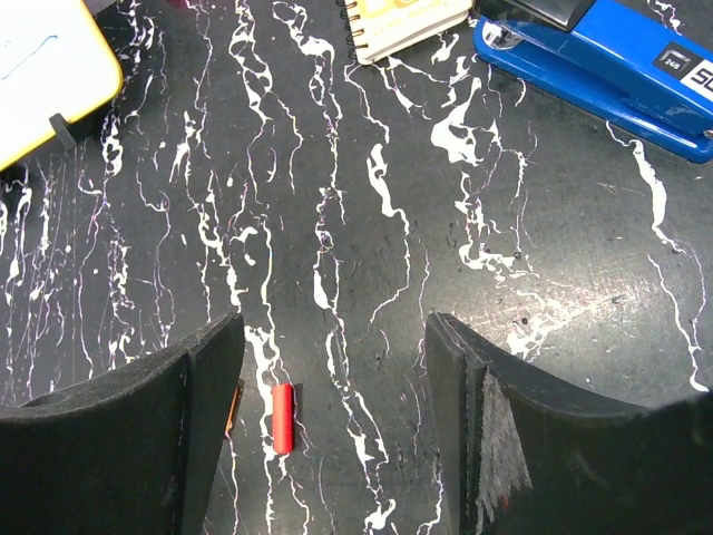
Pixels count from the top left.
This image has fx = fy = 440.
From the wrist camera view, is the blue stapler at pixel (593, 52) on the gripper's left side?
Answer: no
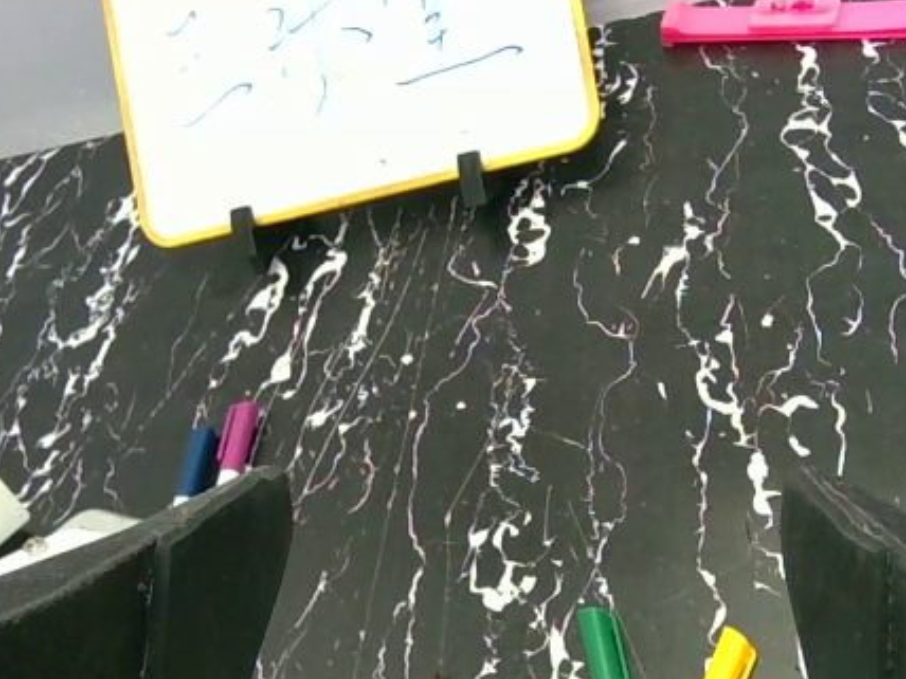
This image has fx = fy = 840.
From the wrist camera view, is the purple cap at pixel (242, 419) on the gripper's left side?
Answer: yes
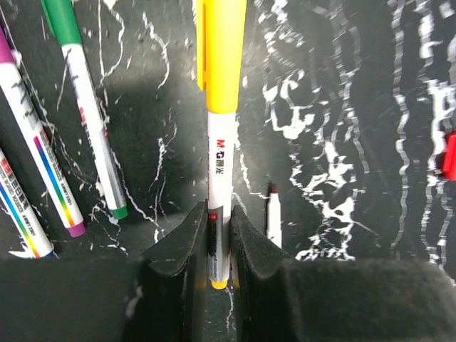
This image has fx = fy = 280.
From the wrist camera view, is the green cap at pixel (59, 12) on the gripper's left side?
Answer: yes
